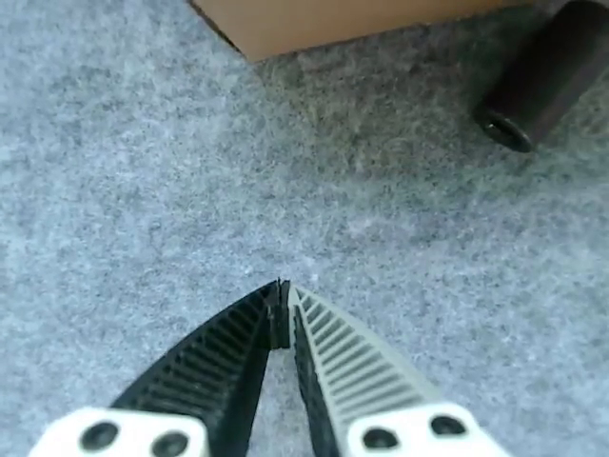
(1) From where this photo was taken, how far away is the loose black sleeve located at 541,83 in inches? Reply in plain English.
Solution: 4.0 inches.
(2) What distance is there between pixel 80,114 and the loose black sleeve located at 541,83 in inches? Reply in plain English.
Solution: My estimate is 4.9 inches.
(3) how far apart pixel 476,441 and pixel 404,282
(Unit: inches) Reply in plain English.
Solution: roughly 2.3 inches
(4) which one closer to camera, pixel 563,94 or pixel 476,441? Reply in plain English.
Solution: Pixel 476,441 is closer to the camera.
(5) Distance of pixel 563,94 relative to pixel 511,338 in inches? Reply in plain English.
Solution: ~2.6 inches
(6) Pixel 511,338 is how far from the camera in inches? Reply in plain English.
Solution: It's roughly 4.8 inches from the lens.
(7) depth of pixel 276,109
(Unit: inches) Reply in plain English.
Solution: About 4.8 inches.
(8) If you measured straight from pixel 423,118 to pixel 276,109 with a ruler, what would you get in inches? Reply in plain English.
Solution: Best guess: 1.6 inches.
